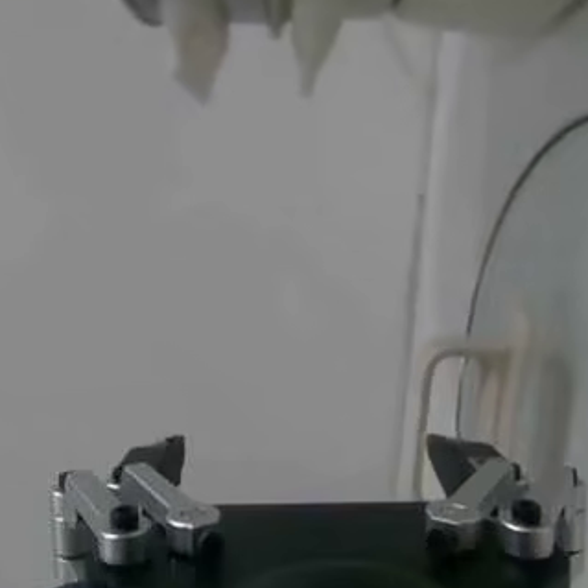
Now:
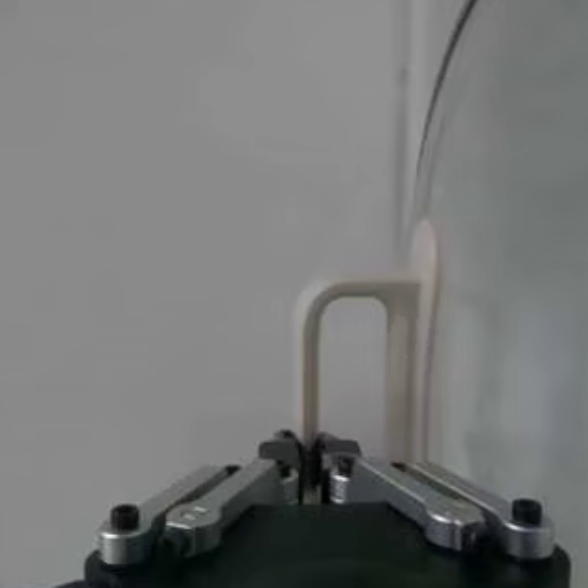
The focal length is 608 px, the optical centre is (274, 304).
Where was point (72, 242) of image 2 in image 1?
[129, 312]
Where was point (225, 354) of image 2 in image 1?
[249, 425]
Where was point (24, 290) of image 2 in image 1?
[82, 349]
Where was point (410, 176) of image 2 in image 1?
[426, 287]
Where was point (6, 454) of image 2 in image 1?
[43, 493]
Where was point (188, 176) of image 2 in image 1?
[235, 266]
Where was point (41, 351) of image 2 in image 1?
[88, 404]
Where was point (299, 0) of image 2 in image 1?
[345, 132]
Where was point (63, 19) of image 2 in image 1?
[147, 129]
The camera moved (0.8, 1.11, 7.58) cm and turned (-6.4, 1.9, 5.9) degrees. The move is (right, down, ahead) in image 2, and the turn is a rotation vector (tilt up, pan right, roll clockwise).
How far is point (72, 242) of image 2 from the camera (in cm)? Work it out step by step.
In image 1: (129, 312)
Lens distortion: small
With the camera's turn undone = (129, 312) rotated by (6.4, -1.9, -5.9) degrees = (105, 260)
Parallax in x = 105 - 72 = 33 px
Pixels from centre = 105 - 274 = -169 px
Depth = (focal length · move right - pixels from centre · move ahead) / parallax = (608 · 0.8 - (-169) · 7.58) / 33 = (486.4 - (-1281.02)) / 33 = 1767.42 / 33 = 53.6 cm
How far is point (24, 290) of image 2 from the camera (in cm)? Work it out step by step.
In image 1: (82, 349)
Lens distortion: small
With the camera's turn undone = (82, 349) rotated by (6.4, -1.9, -5.9) degrees = (63, 302)
Parallax in x = 63 - 24 = 39 px
Pixels from centre = 63 - 274 = -211 px
Depth = (focal length · move right - pixels from centre · move ahead) / parallax = (608 · 0.8 - (-211) · 7.58) / 39 = (486.4 - (-1599.38)) / 39 = 2085.78 / 39 = 53.5 cm
